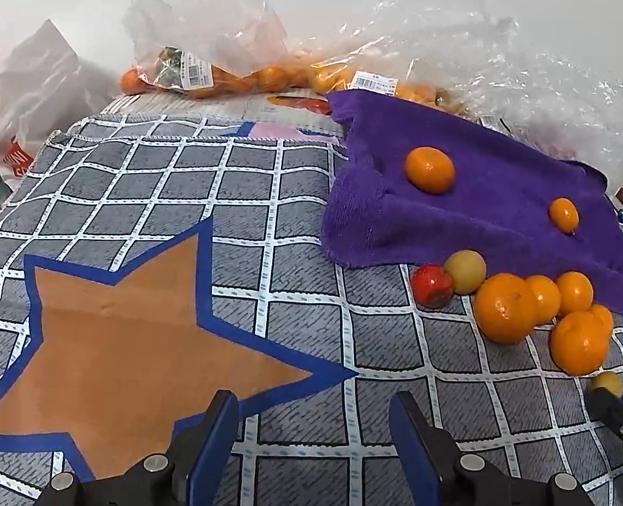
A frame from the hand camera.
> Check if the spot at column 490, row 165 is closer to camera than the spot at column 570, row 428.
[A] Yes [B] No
B
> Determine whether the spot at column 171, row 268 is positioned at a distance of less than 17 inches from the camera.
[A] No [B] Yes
B
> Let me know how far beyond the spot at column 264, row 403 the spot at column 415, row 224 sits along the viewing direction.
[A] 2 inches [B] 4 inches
A
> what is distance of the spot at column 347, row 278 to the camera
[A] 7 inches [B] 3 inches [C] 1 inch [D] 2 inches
A
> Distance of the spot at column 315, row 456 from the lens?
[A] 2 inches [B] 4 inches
B
